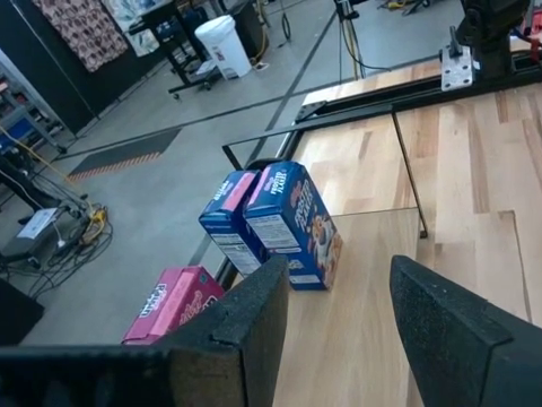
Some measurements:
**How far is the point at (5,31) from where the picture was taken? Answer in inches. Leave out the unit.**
181.9

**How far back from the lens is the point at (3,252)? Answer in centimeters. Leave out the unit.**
305.2

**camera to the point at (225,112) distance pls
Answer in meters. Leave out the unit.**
3.723

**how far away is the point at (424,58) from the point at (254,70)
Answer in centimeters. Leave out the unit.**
213.4

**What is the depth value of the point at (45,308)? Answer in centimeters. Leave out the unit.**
247.0

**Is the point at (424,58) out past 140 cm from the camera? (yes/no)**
Yes.

